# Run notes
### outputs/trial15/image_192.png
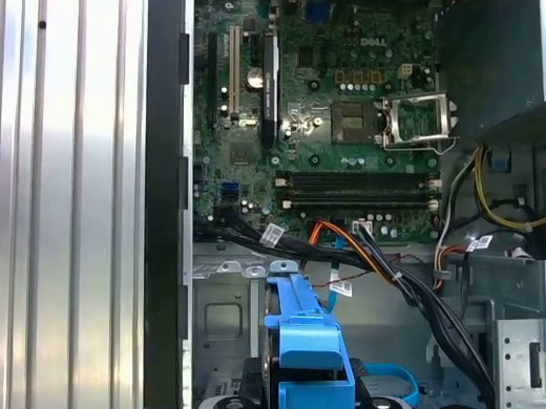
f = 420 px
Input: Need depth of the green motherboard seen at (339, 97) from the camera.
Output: 0.42 meters
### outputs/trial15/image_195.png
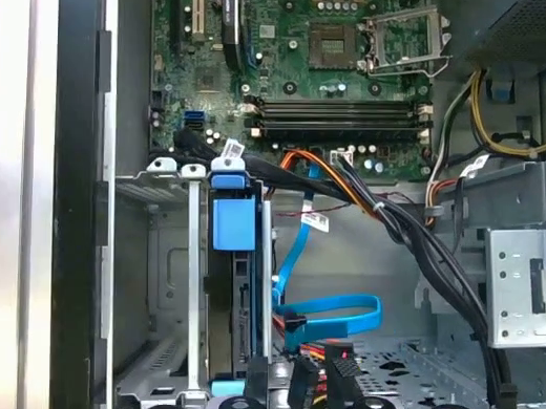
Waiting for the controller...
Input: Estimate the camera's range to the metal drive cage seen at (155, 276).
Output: 0.36 meters
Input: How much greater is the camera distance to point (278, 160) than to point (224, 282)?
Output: 0.14 meters
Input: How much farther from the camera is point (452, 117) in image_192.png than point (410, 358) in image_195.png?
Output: 0.06 meters
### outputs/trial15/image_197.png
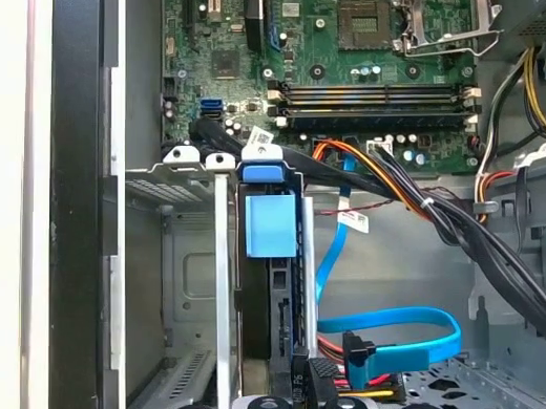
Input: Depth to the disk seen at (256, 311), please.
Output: 0.18 meters
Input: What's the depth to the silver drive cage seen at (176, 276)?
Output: 0.32 meters
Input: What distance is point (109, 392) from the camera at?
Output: 0.16 meters
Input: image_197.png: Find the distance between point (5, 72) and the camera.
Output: 0.34 meters
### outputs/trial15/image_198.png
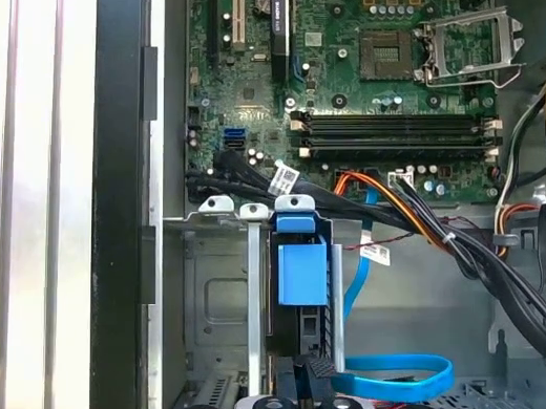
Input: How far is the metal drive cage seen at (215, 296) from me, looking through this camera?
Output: 0.33 meters
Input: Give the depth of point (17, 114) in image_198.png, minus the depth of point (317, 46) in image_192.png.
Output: -0.07 meters
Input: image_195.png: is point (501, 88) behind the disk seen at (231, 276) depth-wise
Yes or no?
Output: Yes
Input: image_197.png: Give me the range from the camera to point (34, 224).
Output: 0.33 meters
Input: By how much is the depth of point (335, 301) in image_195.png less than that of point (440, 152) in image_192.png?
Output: 0.15 meters
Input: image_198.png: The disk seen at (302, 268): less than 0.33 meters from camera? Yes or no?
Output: Yes
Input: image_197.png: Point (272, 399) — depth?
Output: 0.12 meters
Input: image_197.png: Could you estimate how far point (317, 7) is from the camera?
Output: 0.33 meters
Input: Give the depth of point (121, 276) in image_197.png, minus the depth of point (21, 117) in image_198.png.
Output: -0.19 meters
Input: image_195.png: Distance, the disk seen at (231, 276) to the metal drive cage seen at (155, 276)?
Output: 0.17 meters
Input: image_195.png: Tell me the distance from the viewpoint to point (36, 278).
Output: 0.36 meters
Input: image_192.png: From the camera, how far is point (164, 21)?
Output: 0.25 meters
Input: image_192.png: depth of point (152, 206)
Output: 0.24 meters
